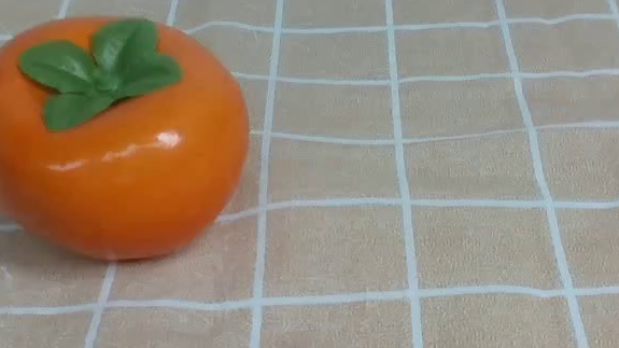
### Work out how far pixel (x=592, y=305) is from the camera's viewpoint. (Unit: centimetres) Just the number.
29.2

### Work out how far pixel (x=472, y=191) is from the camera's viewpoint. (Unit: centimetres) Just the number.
33.5

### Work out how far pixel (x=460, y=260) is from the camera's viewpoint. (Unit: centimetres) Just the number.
31.0

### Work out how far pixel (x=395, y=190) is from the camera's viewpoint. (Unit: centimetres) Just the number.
33.9

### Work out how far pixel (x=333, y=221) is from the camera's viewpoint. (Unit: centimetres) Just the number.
32.7

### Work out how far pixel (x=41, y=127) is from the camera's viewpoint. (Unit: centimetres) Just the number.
28.8

